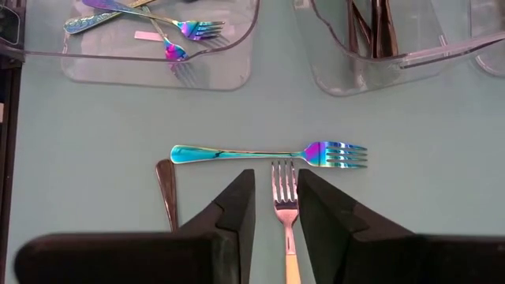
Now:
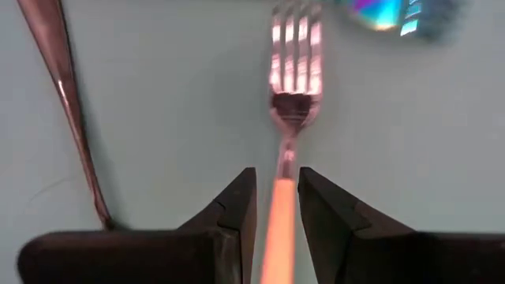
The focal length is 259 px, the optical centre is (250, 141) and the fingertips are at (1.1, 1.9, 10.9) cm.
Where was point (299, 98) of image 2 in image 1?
[289, 203]
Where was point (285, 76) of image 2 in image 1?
[280, 193]
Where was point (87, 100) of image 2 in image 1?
[180, 215]
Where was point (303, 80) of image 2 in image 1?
[291, 196]
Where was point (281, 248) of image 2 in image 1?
out of view
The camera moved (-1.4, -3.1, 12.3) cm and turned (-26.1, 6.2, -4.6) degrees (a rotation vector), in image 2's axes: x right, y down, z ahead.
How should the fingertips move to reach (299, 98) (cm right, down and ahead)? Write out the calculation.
Same point in image 1: (289, 203)
Lens distortion: small
With the camera's turn undone = (289, 203) rotated by (26.1, -6.2, 4.6) degrees = (260, 85)
Disparity in x = 260 - 299 = -39 px
Pixels from centre = 260 - 250 = 10 px
Depth = (focal length * move right - pixels from centre * move ahead) / disparity = (259 * (-1.4) - 10 * 12.3) / (-39) = (-362.6 - 123) / (-39) = -485.6 / (-39) = 12.5 cm
Right of the camera = (x - centre x) * depth / focal length = (299 - 250) * 12.5 / 259 = 2.4 cm
Down from the camera = (y - centre y) * depth / focal length = (98 - 141) * 12.5 / 259 = -2.1 cm
Offset = (right, down, depth) - fingertips = (2.4, -2.1, 12.5) - (1.1, 1.9, 10.9) = (1.3, -4.0, 1.6) cm
Would closing now pinch that exact spot? no
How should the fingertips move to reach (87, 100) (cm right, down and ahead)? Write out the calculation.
Same point in image 1: (180, 215)
Lens distortion: small
With the camera's turn undone = (180, 215) rotated by (26.1, -6.2, 4.6) degrees = (149, 88)
Disparity in x = 149 - 87 = 62 px
Pixels from centre = 149 - 250 = -101 px
Depth = (focal length * move right - pixels from centre * move ahead) / disparity = (259 * (-1.4) - (-101) * 12.3) / 62 = (-362.6 - (-1242.3)) / 62 = 879.7 / 62 = 14.2 cm
Right of the camera = (x - centre x) * depth / focal length = (87 - 250) * 14.2 / 259 = -8.9 cm
Down from the camera = (y - centre y) * depth / focal length = (100 - 141) * 14.2 / 259 = -2.2 cm
Offset = (right, down, depth) - fingertips = (-8.9, -2.2, 14.2) - (1.1, 1.9, 10.9) = (-10.0, -4.1, 3.3) cm
Would closing now pinch that exact spot? no
